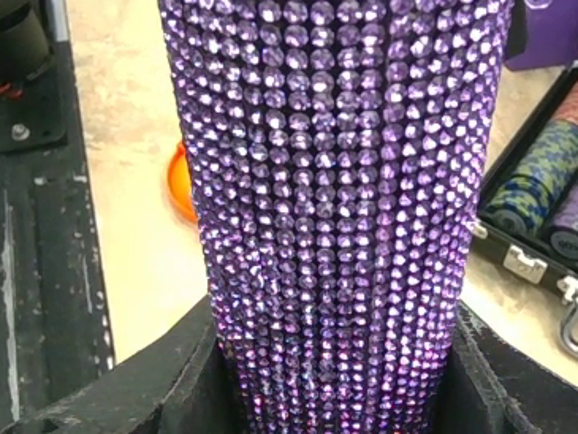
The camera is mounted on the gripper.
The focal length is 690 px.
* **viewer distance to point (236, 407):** 0.108 meters
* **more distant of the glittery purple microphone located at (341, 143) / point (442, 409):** Point (442, 409)
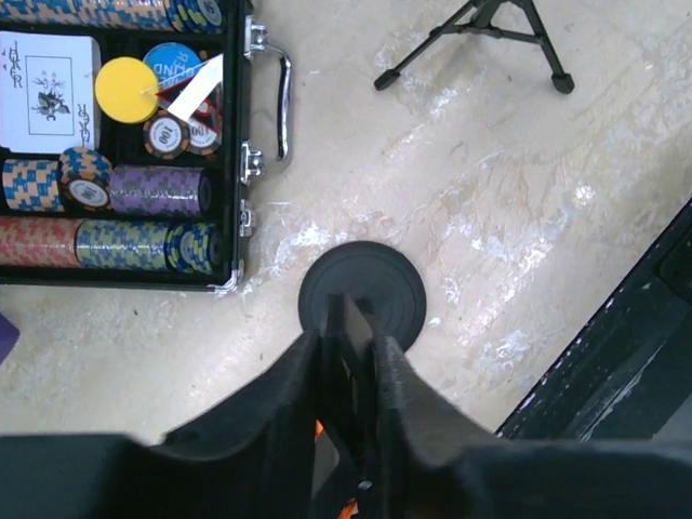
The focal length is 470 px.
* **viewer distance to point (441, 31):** 0.358 meters
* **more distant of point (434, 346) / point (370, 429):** Point (434, 346)
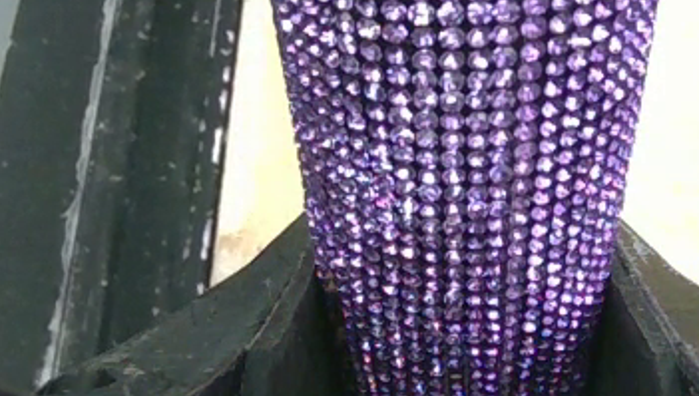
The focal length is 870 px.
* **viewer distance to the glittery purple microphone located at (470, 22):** 0.070 meters
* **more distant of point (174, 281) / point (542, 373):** Point (174, 281)
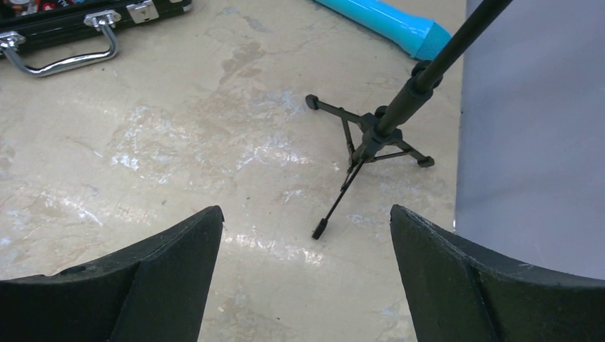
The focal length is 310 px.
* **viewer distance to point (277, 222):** 0.330 meters
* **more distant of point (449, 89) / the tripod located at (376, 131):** Point (449, 89)
